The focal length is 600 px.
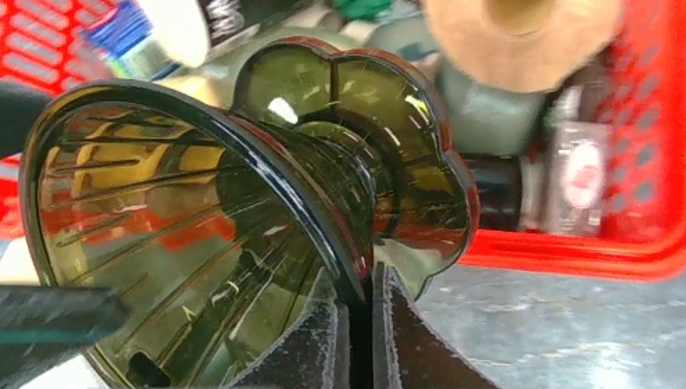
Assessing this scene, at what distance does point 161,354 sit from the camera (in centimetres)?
18.2

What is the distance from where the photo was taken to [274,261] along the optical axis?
0.195 meters

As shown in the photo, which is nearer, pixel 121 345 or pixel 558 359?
pixel 121 345

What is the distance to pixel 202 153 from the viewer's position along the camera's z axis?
0.185 metres

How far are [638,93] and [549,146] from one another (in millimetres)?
102

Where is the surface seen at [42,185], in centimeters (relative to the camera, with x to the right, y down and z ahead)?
(-7.7, -0.2, 15.8)

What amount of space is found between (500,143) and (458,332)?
0.147 meters

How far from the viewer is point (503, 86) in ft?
1.203

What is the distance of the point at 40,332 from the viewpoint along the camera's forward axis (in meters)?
0.137

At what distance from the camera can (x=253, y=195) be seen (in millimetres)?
194

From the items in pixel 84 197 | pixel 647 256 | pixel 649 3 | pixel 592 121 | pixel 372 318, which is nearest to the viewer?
pixel 372 318

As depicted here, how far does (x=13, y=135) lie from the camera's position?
18.1 centimetres

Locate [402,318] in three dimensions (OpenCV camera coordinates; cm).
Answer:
(1.0, 2.2, 10.4)

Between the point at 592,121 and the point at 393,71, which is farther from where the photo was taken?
the point at 592,121

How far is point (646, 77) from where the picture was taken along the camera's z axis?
0.856 ft

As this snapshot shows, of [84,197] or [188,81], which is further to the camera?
[188,81]

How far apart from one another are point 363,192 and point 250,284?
0.189 ft

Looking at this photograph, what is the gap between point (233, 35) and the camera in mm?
402

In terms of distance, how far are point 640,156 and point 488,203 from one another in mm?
110

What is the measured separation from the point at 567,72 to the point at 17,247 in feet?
1.729

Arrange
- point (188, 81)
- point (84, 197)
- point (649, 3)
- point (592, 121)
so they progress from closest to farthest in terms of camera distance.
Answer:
point (84, 197), point (649, 3), point (592, 121), point (188, 81)

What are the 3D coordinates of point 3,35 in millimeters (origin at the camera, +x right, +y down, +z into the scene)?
(-234, -110, 426)

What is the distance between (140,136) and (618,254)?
0.530 feet
